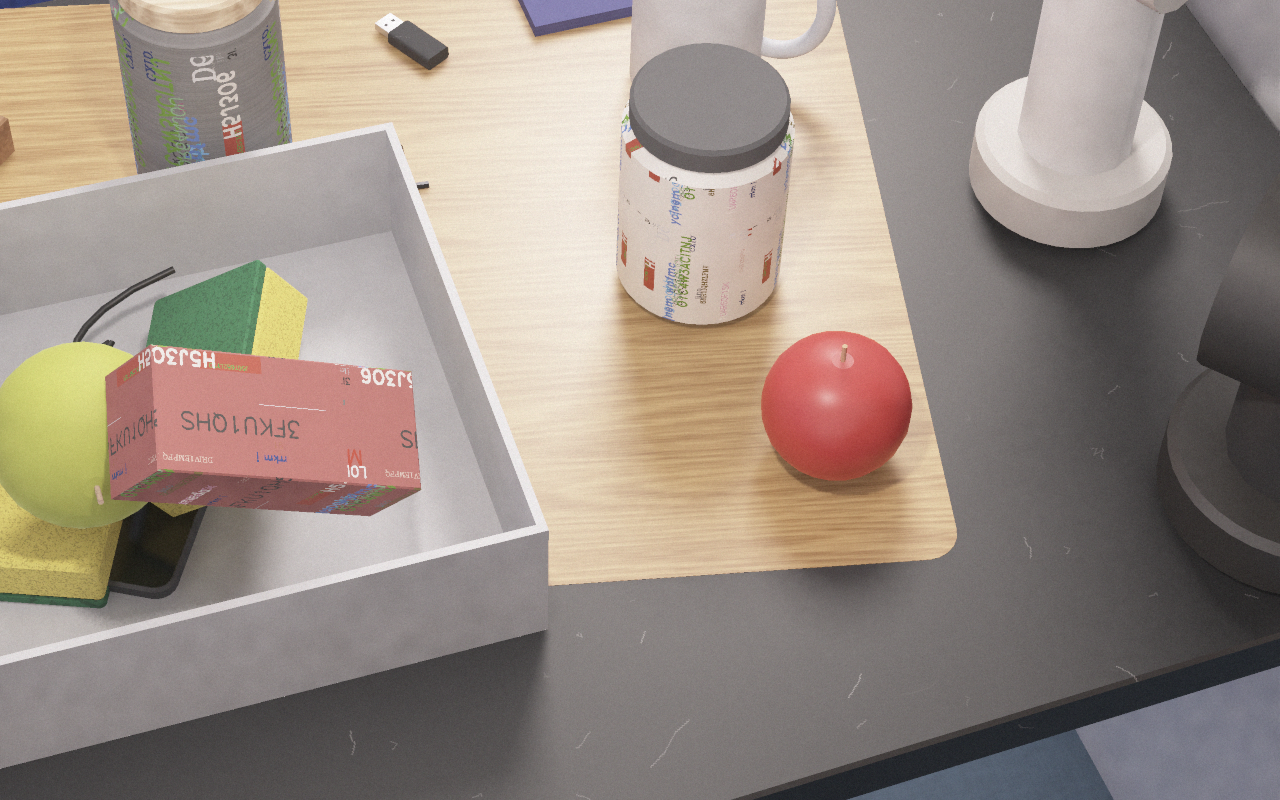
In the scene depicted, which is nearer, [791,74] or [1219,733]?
[791,74]

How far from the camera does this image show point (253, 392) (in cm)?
110.5

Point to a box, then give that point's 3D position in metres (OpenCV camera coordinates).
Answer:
(260, 432), at (-0.159, 0.014, 1.101)

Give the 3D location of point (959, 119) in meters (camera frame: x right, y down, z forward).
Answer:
(0.171, -0.150, 1.412)

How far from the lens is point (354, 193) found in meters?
1.313

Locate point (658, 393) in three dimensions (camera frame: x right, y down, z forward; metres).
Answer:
(0.009, -0.003, 1.284)

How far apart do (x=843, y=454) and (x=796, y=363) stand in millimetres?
48

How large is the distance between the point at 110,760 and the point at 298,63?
0.441 meters

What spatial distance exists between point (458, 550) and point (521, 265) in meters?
0.246

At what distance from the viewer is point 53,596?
118.5cm

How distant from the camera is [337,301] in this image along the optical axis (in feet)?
4.300

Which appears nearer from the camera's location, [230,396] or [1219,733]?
[230,396]

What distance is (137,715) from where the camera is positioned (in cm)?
114.1

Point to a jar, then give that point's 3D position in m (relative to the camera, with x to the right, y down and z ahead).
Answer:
[704,183], at (0.030, -0.101, 1.230)

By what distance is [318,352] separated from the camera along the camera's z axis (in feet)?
4.229

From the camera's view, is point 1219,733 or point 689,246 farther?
point 1219,733

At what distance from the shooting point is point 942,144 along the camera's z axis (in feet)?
4.591

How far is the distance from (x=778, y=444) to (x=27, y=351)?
1.213 ft

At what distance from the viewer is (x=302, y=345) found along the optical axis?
1.292 metres
